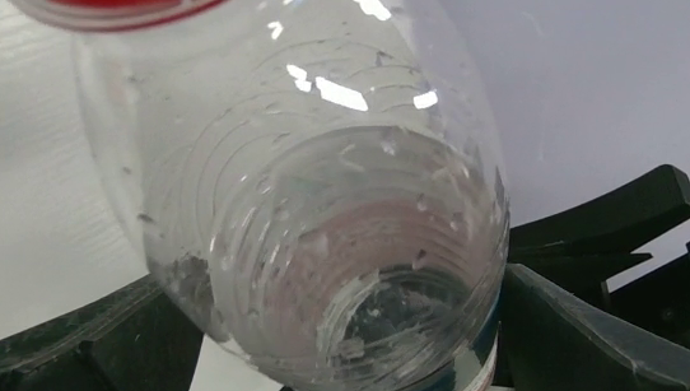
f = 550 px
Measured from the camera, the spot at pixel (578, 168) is 693 mm away.
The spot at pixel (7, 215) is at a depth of 284 mm.
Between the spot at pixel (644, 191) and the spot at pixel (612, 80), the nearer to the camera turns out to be the spot at pixel (644, 191).
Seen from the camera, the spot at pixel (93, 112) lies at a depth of 313 mm.
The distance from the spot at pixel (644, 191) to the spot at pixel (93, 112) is 279 mm.
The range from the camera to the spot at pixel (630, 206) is 203 mm.
